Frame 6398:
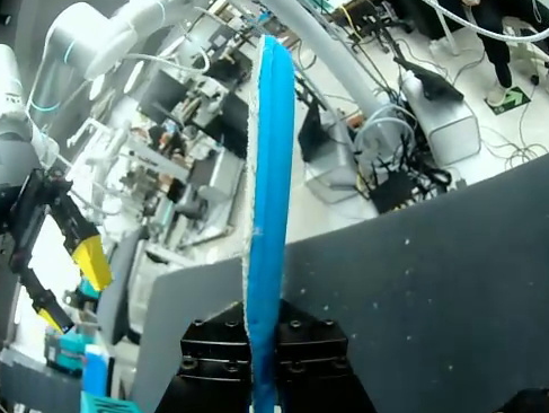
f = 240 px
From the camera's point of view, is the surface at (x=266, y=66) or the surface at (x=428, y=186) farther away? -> Probably the surface at (x=428, y=186).
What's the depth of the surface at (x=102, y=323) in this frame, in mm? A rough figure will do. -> Around 1206 mm.
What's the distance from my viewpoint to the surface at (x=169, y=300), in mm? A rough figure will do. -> Its depth is about 495 mm.
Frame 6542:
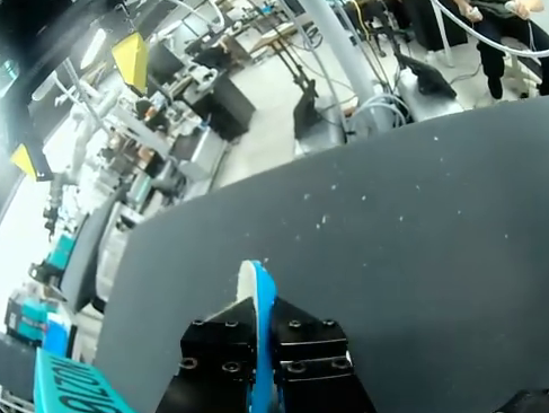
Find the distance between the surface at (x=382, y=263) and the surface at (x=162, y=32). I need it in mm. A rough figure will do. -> Roughly 6454 mm in a straight line.
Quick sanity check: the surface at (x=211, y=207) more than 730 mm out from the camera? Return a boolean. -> false
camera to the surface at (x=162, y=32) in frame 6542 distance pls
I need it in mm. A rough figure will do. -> Its depth is about 4153 mm.
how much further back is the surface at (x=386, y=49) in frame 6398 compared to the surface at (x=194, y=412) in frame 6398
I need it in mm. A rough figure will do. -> By about 1460 mm.
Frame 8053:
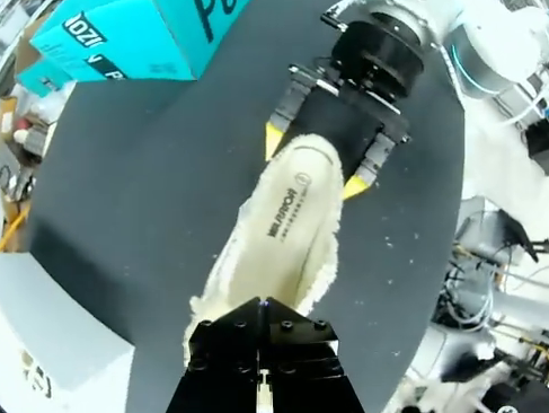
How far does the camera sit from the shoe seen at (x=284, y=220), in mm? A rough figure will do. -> The depth is 225 mm.
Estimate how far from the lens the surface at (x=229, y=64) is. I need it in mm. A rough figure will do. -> 279 mm, roughly.
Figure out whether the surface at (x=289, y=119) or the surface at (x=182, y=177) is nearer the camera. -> The nearer one is the surface at (x=289, y=119).
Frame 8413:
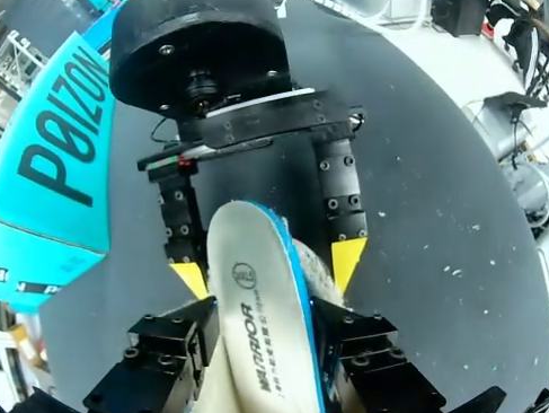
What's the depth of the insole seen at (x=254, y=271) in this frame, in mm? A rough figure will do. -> I'd say 107 mm.
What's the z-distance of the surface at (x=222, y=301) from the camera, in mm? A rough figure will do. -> Estimated at 114 mm.
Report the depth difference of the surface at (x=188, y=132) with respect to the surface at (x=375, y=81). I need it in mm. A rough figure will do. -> I'd say -73 mm.
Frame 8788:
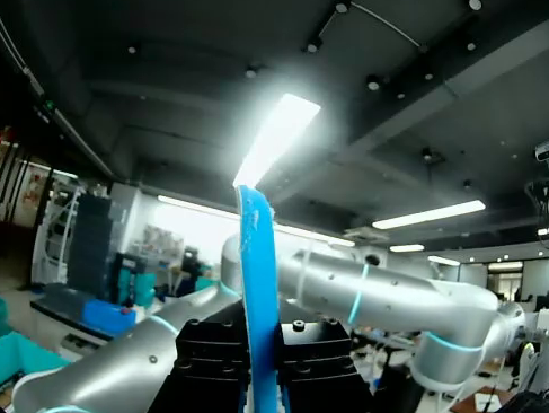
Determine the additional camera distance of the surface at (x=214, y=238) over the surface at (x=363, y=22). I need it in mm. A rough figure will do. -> The surface at (x=214, y=238) is farther by 3621 mm.
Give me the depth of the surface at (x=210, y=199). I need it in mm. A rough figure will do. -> Approximately 5019 mm.
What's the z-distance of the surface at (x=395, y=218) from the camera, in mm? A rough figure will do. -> Approximately 3704 mm.
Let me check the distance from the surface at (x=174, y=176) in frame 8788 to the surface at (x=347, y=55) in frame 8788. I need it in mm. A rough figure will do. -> roughly 4317 mm
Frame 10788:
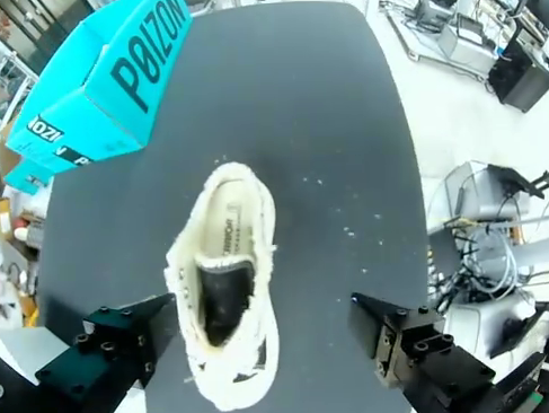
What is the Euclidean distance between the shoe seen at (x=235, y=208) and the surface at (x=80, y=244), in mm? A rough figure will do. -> Somewhere around 301 mm.
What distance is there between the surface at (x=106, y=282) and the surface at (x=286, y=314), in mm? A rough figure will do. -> I get 264 mm.
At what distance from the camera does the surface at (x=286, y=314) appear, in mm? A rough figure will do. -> I'd estimate 243 mm.
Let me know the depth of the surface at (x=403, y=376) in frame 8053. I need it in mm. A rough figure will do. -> 236 mm from the camera.
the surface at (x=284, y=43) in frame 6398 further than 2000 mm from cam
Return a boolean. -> false
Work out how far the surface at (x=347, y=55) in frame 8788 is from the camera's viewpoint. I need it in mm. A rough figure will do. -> 1735 mm or so.
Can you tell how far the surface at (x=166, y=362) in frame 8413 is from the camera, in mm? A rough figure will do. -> The surface at (x=166, y=362) in frame 8413 sits about 60 mm away.
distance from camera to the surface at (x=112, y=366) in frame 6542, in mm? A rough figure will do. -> Approximately 307 mm.
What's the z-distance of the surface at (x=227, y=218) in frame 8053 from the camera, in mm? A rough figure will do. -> It's 256 mm away.
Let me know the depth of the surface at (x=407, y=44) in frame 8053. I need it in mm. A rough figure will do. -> 123 mm or so.
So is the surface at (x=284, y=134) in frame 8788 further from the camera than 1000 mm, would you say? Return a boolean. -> true
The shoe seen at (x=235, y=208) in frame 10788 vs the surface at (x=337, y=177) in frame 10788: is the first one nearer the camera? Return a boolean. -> true
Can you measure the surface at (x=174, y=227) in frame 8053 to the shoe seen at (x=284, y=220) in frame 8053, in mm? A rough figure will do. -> About 127 mm apart.
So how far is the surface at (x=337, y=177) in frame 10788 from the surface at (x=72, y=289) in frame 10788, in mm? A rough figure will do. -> Just about 453 mm.
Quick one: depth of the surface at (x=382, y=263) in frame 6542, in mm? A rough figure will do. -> Approximately 173 mm.
